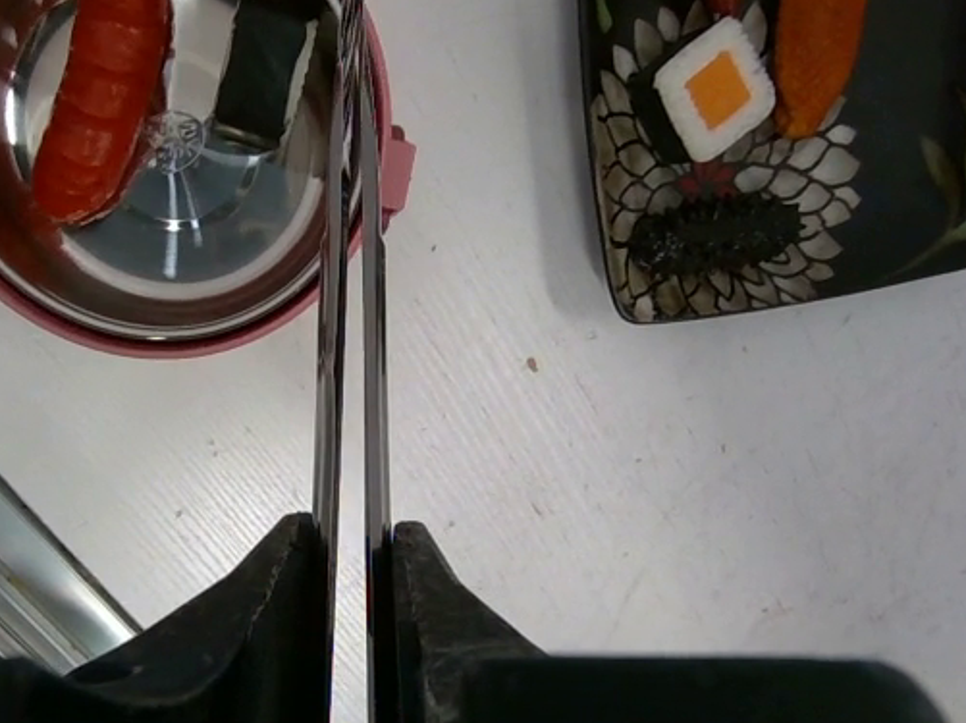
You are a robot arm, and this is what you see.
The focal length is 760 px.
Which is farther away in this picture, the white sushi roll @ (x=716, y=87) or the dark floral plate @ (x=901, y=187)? The dark floral plate is farther.
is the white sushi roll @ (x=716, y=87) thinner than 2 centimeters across No.
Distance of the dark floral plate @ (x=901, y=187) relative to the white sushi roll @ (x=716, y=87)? Best guess: 11.1 centimeters.
